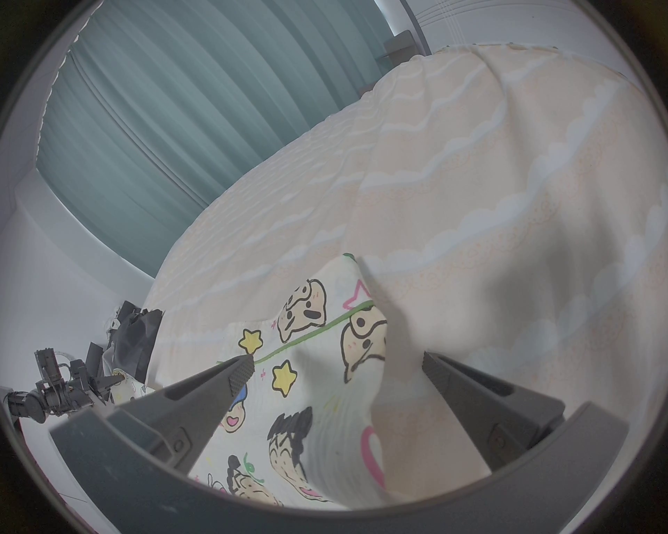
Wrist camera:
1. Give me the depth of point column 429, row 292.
10 cm
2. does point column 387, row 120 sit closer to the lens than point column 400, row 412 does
No
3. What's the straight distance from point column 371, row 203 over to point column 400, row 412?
14 cm
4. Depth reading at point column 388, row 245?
12 cm
